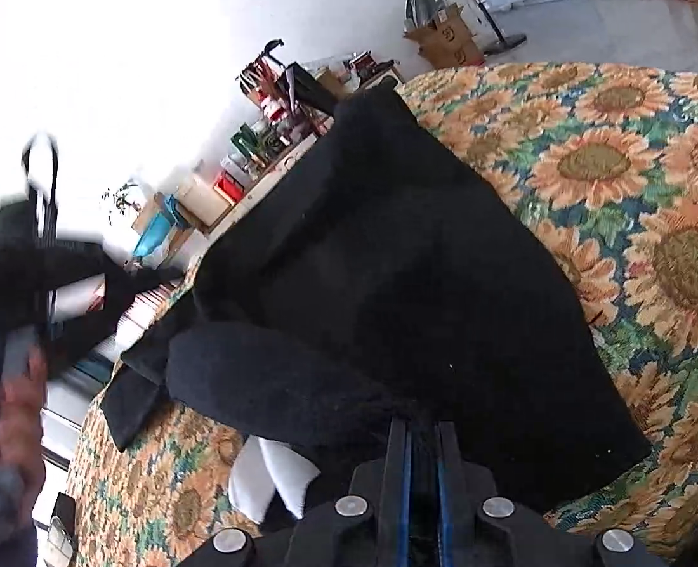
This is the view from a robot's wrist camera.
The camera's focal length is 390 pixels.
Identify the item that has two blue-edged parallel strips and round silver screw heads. a gripper
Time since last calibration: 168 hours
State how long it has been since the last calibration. 168 hours
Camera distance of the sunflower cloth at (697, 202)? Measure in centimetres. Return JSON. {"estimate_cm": 12.2}
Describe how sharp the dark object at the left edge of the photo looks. blurred
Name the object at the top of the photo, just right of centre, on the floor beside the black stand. a cardboard box
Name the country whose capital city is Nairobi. Kenya
